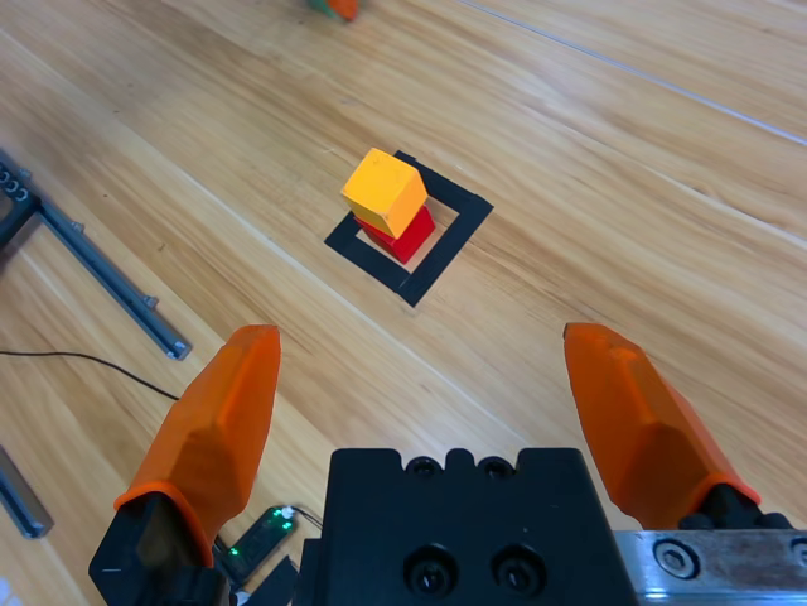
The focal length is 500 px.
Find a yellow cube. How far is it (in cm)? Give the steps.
Location: (385, 192)
Edge pixels: (355, 172), (416, 212)
Size in pixels = sqrt((416 - 355)^2 + (212 - 172)^2) = 73 px
Real size ≈ 5.0 cm
Distance from the camera = focal length * real size / size in pixels = 500 * 5.0 / 73 = 34.2 cm
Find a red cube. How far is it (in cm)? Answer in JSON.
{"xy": [401, 246], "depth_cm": 37.2}
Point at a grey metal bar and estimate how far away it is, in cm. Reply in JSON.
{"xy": [27, 510], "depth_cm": 41.7}
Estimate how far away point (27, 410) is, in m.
0.456
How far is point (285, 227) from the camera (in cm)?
43.6
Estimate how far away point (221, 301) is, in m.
0.433
